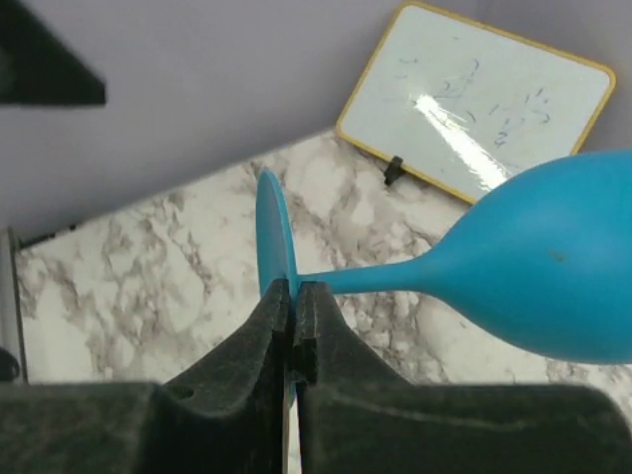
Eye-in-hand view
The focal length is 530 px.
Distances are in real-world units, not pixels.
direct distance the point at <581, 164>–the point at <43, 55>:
0.235 metres
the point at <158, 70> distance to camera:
0.650 metres
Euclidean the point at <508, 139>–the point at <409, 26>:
0.213 metres
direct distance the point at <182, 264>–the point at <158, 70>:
0.244 metres
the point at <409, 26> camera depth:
0.713 metres
